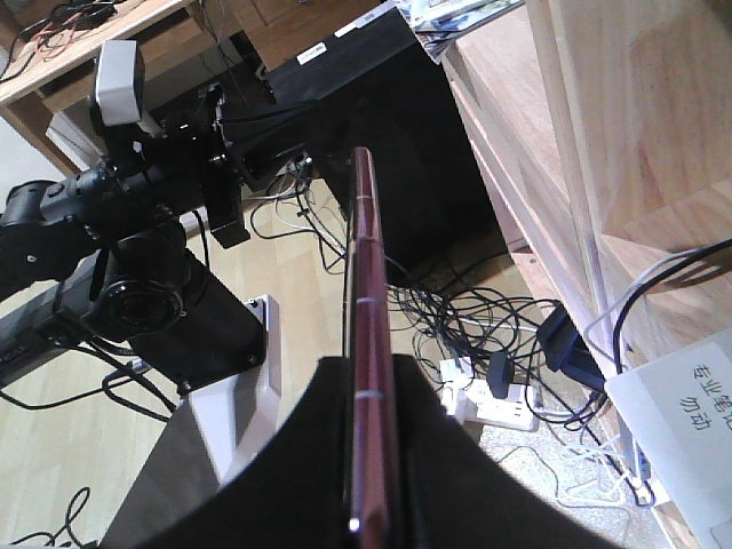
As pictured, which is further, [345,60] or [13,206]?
[345,60]

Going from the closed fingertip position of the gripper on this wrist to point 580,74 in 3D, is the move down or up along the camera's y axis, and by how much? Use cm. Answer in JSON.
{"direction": "up", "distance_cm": 14.1}

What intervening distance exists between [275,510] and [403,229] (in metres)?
1.40

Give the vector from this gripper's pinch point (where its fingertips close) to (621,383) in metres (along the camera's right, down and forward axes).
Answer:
(0.161, 0.050, 0.244)

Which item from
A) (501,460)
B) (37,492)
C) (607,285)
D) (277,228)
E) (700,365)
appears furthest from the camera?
(277,228)

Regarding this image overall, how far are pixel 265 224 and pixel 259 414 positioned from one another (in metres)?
1.51

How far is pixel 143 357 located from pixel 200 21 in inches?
55.84

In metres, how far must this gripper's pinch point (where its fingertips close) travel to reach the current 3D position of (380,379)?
0.03

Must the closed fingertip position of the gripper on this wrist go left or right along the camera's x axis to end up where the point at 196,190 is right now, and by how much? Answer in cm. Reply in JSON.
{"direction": "left", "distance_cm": 12.0}

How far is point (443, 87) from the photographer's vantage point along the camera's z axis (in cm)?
123.7

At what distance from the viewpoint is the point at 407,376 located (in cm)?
10.4

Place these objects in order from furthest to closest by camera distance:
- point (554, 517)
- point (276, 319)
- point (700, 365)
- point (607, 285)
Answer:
point (276, 319)
point (607, 285)
point (700, 365)
point (554, 517)

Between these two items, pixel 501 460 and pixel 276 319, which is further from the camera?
pixel 501 460

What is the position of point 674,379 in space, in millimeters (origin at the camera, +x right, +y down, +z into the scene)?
(187, 74, 351)

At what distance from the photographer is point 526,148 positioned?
0.56m

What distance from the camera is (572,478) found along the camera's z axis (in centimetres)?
108.5

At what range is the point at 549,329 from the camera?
43.47 inches

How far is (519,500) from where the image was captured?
0.07 meters

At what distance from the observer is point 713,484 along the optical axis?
1.016ft

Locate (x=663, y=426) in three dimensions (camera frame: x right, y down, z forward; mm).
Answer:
(174, 99, 338)

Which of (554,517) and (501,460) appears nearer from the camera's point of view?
(554,517)

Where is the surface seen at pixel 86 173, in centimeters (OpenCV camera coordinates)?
(-19.5, -5.9, 38.9)

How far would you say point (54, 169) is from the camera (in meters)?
2.13

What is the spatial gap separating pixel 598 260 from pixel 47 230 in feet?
1.40

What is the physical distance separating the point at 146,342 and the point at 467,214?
1155 millimetres

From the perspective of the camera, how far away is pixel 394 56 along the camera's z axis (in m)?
1.16

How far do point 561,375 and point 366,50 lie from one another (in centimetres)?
80.4
